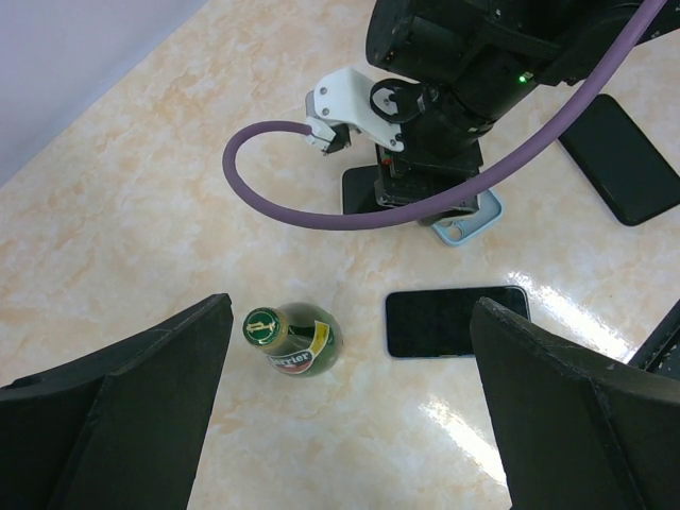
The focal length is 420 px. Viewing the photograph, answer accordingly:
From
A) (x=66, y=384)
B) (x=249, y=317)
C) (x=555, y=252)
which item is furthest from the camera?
(x=555, y=252)

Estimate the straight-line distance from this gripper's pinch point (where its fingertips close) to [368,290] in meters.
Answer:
0.309

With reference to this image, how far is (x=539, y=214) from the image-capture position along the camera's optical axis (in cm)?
45.6

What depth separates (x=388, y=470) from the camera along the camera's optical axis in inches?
16.01

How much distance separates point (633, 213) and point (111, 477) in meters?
0.507

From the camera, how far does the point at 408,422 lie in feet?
1.366

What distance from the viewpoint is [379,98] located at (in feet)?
1.009

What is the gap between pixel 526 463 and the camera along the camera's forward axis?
0.101 metres

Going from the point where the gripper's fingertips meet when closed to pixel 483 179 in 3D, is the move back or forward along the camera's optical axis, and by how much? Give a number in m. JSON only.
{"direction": "forward", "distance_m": 0.061}

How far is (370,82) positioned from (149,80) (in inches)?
15.92

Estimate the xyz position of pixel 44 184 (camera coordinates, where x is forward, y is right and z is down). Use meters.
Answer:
(0.548, -0.402, -0.095)

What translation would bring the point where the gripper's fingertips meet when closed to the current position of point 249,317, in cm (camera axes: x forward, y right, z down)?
(12.2, -6.4, 2.1)

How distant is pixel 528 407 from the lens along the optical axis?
0.100m

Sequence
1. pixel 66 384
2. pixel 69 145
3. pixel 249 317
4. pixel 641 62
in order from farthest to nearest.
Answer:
pixel 69 145
pixel 641 62
pixel 249 317
pixel 66 384

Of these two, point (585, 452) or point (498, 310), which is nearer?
point (585, 452)

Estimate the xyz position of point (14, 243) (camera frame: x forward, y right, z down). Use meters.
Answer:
(0.529, -0.427, -0.015)

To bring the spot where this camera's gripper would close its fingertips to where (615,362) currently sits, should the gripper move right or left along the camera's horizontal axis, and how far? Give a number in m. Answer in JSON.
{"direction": "right", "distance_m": 0.058}

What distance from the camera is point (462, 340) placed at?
1.387ft

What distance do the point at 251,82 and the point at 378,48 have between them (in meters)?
0.350

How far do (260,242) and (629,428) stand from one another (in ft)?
1.473

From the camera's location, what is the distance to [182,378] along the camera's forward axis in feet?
0.357

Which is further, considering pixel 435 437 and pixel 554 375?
pixel 435 437

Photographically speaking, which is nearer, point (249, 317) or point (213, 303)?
point (213, 303)

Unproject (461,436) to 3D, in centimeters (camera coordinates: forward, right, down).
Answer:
(40.7, 11.5, 17.8)

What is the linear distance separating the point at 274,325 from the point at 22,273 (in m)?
0.437

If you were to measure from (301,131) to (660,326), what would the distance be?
39.9 cm

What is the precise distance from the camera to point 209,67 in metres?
0.565
